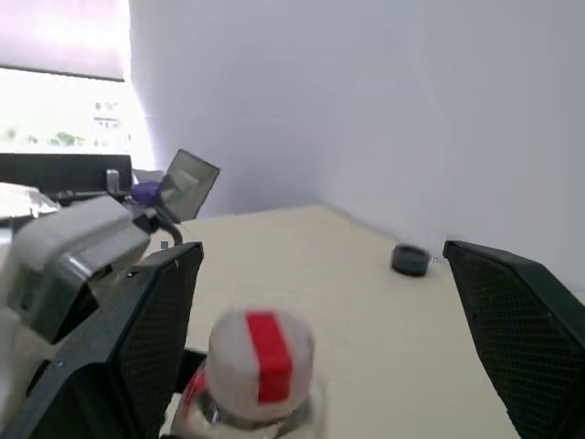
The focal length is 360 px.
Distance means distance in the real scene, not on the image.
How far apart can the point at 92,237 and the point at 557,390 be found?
0.150 metres

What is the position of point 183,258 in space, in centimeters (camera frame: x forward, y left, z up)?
(8.8, 2.5, -1.0)

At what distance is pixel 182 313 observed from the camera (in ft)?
0.277

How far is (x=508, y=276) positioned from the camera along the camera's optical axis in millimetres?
74

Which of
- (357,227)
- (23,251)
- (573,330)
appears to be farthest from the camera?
(357,227)

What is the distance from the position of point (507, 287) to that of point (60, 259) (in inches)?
5.58

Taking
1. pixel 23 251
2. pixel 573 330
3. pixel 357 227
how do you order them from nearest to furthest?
pixel 573 330
pixel 23 251
pixel 357 227

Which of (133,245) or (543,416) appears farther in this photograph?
(133,245)

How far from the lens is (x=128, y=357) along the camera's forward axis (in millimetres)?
60

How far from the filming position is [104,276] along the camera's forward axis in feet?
0.462

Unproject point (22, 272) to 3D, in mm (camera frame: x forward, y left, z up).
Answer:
(133, 99, -20)

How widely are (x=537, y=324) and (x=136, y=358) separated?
7.3 centimetres

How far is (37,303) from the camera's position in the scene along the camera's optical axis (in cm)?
13.7

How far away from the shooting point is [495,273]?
7.8 cm

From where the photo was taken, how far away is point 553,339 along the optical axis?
0.062 metres

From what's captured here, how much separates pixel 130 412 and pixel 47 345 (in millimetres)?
116

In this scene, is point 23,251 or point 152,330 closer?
point 152,330

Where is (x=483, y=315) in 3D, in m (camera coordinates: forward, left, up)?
(0.083, -0.046, -0.023)

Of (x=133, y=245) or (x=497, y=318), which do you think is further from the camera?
(x=133, y=245)

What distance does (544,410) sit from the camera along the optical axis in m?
0.064

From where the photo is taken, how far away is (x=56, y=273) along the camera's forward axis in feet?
0.431

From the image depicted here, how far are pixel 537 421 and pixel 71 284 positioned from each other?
14.3cm
